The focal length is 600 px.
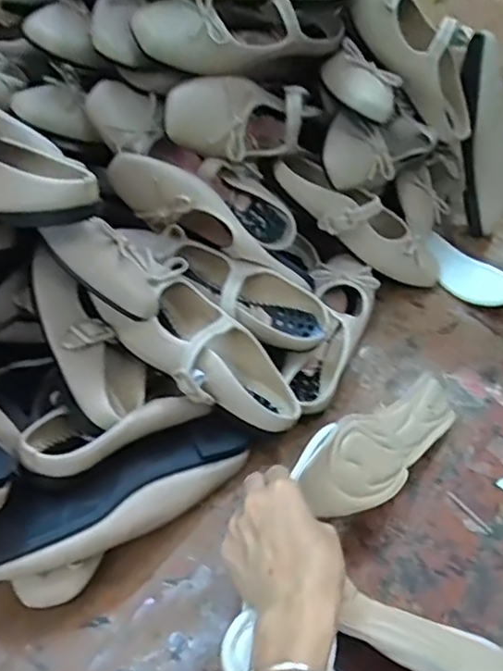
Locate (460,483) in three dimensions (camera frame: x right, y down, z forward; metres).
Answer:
(0.196, 0.139, 0.542)

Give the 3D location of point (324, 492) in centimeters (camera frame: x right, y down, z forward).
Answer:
(5.7, 12.4, 46.1)

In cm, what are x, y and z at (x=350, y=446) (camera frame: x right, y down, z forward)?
(8.2, 9.2, 48.6)

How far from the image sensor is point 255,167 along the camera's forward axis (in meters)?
0.655

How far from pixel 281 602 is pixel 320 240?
472mm

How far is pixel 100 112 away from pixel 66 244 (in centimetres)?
21.1

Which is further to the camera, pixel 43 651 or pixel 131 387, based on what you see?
pixel 131 387

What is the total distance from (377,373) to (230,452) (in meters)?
0.207

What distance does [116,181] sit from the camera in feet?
1.960

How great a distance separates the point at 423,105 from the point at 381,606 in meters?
0.542

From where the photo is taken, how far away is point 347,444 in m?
0.484

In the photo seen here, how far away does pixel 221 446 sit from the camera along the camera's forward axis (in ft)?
1.721

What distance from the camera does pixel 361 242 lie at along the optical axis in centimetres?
68.5

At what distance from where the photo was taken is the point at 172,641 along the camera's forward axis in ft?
1.476

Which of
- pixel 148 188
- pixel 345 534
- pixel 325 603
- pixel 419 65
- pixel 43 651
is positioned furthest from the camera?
pixel 419 65

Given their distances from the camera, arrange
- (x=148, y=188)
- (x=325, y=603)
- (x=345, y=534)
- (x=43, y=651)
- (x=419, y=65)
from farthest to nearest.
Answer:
1. (x=419, y=65)
2. (x=148, y=188)
3. (x=345, y=534)
4. (x=43, y=651)
5. (x=325, y=603)

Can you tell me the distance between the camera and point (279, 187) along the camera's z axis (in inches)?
26.61

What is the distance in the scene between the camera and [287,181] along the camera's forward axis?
0.669m

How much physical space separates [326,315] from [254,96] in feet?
0.754

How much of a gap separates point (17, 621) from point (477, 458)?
16.63 inches

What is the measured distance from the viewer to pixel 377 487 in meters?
0.489

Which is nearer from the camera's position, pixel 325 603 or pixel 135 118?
pixel 325 603

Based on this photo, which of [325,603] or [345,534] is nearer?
[325,603]
